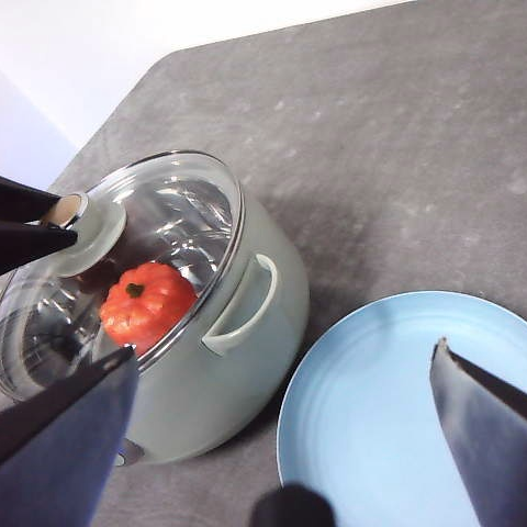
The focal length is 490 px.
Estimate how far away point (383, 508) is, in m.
0.062
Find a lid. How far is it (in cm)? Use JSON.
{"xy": [177, 210], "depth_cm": 47.0}
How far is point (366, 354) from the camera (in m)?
0.393
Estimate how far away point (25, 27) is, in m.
1.133
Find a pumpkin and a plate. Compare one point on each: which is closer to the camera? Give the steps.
Pumpkin: pixel (148, 305), depth ≈ 39.5 cm
Plate: pixel (408, 405), depth ≈ 35.6 cm
Depths: 35.6 < 39.5
Closer: plate
